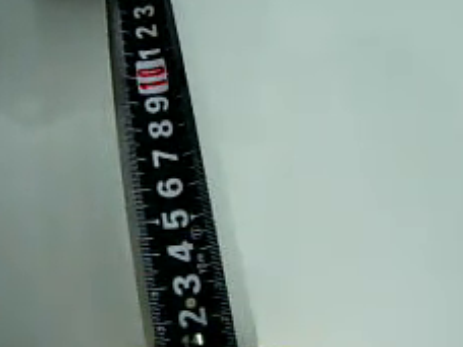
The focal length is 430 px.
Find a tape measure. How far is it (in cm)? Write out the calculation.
Position in the image: (171, 220)
Opposite edges: (126, 191), (204, 176)
Size in pixels = sqrt((204 - 126)^2 + (191 - 176)^2) = 79 px
Actual size: about 2.4 cm
Depth = focal length * actual size / size in pixels = 430 * 2.4 / 79 = 13.1 cm
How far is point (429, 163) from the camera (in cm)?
14.8
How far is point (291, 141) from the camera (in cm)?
15.2
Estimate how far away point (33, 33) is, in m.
0.171
